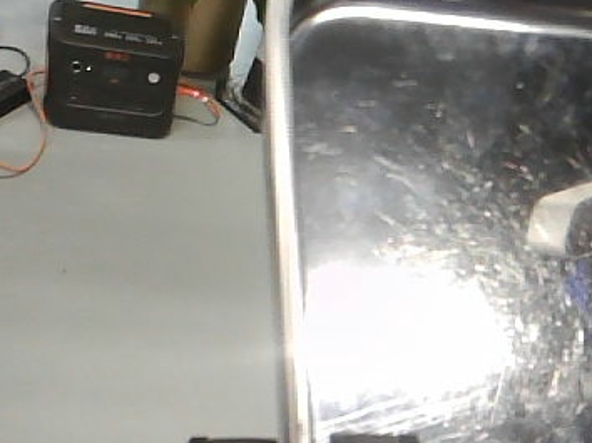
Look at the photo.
What's the z-distance of the silver tray at 492,305 from the camera? Report lengths in centimetres. -> 17.6 centimeters.
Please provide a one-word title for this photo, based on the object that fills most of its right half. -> Tray
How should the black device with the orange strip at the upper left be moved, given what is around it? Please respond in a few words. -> Carefully, without tugging nearby cables.
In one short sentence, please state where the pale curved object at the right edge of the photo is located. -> The pale curved object is in the shiny metal tray.
